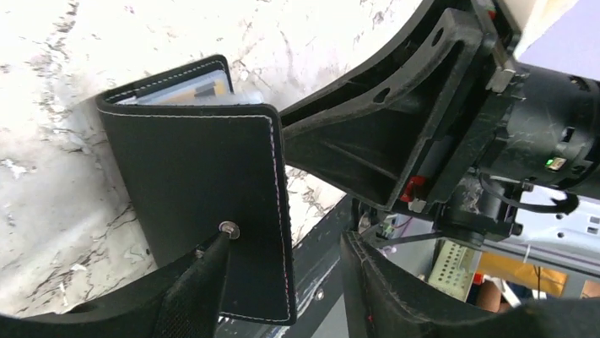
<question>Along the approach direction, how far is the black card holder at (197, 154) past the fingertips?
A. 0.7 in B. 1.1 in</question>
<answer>A</answer>
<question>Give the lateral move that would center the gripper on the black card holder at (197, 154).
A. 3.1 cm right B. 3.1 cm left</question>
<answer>B</answer>
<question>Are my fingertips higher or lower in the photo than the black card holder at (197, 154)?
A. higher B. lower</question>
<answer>B</answer>
